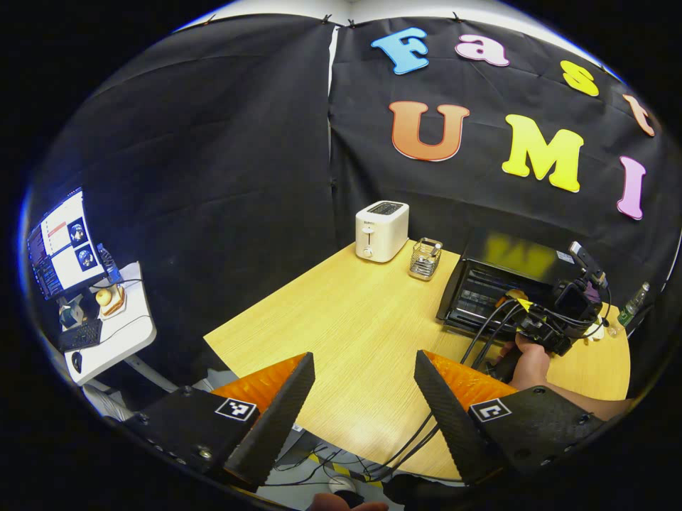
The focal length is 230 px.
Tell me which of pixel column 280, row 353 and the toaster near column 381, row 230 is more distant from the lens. the toaster near column 381, row 230
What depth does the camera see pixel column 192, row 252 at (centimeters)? approximately 67.6 centimeters
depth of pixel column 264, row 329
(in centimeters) approximately 44.7 centimeters
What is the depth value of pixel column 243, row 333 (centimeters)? approximately 43.0 centimeters
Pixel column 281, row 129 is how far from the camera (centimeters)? approximately 70.8 centimeters
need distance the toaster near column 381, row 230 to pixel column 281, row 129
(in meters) approximately 0.578 meters
